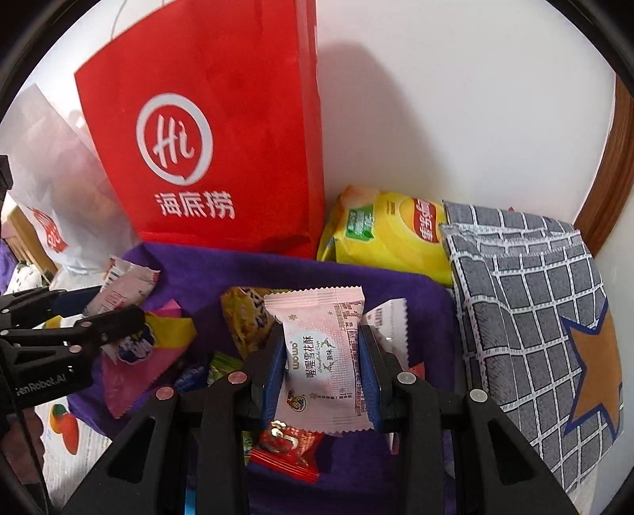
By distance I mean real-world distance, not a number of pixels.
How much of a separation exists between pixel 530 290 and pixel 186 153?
35.1cm

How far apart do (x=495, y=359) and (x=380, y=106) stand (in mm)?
263

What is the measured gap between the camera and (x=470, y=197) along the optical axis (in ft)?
0.916

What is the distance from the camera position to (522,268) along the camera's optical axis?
200 millimetres

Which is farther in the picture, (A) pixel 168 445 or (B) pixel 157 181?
(B) pixel 157 181

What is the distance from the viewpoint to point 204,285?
238 mm

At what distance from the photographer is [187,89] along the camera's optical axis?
113mm

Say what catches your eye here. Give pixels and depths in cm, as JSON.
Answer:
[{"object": "grey checked cloth", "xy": [527, 317], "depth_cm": 17.6}, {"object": "pink snack packet", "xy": [323, 357], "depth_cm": 10.2}]

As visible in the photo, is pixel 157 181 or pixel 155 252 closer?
pixel 157 181

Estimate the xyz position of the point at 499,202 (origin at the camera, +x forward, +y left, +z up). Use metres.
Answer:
(0.273, -0.254, 0.097)

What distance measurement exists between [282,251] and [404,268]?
116 millimetres

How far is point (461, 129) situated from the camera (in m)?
0.218

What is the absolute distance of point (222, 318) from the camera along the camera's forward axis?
21.6cm

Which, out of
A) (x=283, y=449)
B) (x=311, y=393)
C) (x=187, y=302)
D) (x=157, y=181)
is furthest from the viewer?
(x=187, y=302)

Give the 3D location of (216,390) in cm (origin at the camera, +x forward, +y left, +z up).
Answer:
(6.9, 3.5, -4.0)

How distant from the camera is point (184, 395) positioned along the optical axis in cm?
6.8

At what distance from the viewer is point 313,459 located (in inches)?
5.06

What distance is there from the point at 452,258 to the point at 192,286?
0.258 metres
